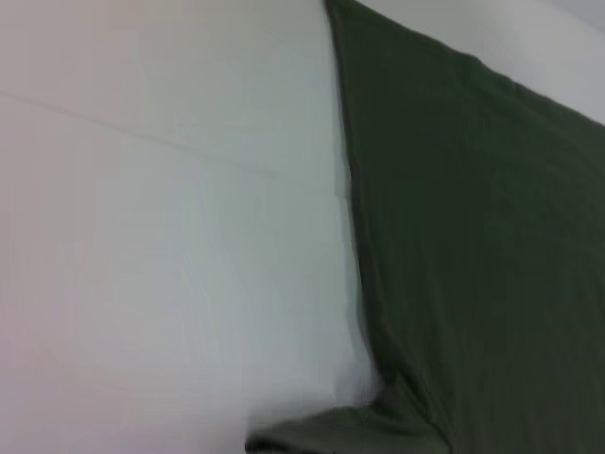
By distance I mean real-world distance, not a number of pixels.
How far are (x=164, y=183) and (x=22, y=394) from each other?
0.14 metres

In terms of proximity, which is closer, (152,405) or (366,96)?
(152,405)

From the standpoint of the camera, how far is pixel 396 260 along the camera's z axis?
1.257 feet

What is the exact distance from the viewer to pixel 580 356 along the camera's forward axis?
420 mm

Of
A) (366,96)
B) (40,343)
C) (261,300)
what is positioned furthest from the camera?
(366,96)

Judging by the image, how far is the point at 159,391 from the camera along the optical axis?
0.842 ft

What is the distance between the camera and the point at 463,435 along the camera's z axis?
32.3 centimetres

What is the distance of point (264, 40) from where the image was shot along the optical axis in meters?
0.47

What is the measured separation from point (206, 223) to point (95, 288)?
3.00 inches

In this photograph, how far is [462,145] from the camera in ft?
1.71

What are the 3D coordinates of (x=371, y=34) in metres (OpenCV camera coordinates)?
(0.073, -0.189, 0.559)

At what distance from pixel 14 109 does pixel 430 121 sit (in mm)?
343

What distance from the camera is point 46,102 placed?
320 millimetres

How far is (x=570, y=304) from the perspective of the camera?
1.488ft

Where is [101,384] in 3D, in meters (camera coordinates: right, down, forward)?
(-0.082, 0.066, 0.246)

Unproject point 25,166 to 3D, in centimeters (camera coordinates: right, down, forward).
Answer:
(-13.5, -3.1, 29.0)

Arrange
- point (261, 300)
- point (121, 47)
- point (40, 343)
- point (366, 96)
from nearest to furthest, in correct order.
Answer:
point (40, 343) < point (261, 300) < point (121, 47) < point (366, 96)

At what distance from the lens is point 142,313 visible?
27.4 cm

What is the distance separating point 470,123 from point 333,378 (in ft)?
1.11

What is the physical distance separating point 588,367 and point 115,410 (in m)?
0.33

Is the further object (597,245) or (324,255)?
(597,245)

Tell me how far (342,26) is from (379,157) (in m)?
0.16
